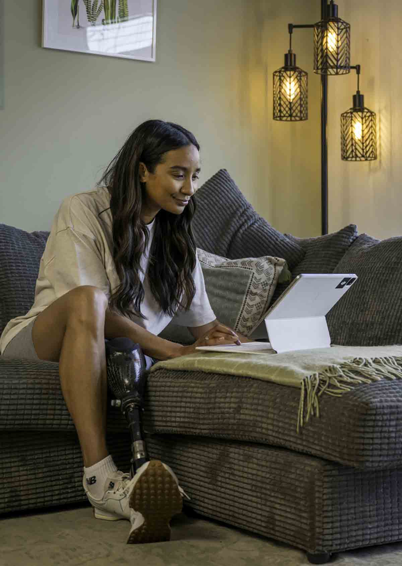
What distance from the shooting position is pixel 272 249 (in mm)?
2664

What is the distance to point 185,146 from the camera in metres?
2.12

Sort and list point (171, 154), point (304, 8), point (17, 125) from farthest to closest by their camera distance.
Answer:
point (304, 8) → point (17, 125) → point (171, 154)

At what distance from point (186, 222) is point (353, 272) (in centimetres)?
51

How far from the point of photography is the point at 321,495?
149 centimetres

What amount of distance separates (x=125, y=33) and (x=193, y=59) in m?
0.37

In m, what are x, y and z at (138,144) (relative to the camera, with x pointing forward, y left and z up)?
(2.13, 0.17, 0.38)

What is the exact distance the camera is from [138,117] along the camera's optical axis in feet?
11.6

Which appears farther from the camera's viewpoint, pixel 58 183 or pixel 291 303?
pixel 58 183

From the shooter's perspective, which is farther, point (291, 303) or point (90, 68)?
point (90, 68)

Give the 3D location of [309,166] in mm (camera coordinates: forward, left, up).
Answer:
(4023, -561, 600)

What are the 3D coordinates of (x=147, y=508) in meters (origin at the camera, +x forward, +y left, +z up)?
(1.54, 0.11, -0.45)

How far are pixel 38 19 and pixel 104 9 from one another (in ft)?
0.98

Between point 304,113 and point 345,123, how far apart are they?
0.23 metres

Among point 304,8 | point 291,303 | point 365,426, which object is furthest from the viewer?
point 304,8

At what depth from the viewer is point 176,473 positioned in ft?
6.15

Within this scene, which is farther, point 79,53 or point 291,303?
point 79,53

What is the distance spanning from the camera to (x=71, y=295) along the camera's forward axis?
1842 millimetres

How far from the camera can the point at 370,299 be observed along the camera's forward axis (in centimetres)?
218

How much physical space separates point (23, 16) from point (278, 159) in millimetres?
1422

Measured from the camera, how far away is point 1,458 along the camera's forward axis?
72.7 inches

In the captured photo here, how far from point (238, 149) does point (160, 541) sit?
2.50 meters

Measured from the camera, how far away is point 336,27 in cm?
346
